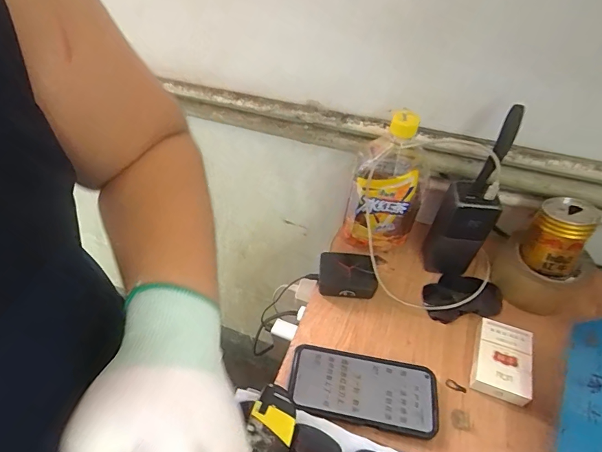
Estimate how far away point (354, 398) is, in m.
0.458
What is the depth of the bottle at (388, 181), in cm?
53.5
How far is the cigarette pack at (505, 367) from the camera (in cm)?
47.5
